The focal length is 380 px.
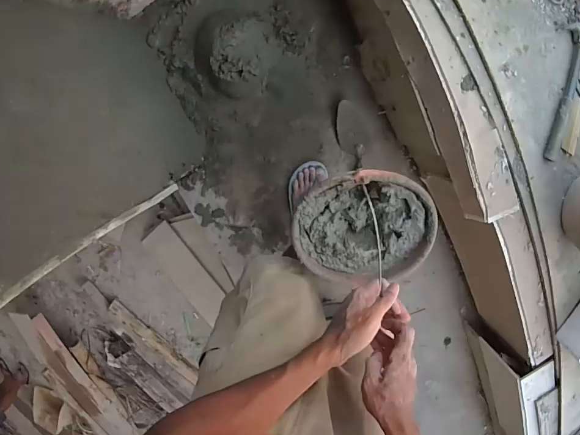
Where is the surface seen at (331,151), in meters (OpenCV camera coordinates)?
(0.115, -0.184, 1.038)

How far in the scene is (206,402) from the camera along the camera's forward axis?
1.220 feet

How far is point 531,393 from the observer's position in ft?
2.601

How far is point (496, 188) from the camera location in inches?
25.86

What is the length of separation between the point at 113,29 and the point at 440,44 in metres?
0.778

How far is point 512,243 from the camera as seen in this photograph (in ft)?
2.296

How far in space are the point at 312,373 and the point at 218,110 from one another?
81.9 centimetres

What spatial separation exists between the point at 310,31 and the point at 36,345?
1.796m

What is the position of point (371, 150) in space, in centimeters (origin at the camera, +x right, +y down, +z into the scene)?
(22.6, -18.8, 102.5)

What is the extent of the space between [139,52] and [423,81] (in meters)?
0.723

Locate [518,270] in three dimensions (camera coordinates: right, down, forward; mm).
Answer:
(506, 113, 715)

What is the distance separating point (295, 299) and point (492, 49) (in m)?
0.590

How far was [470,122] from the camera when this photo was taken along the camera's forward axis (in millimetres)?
629

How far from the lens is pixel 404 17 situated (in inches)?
23.79

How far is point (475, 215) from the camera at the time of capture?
71.5 centimetres

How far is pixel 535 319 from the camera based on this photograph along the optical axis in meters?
0.742

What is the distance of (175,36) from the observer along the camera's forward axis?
3.159 feet
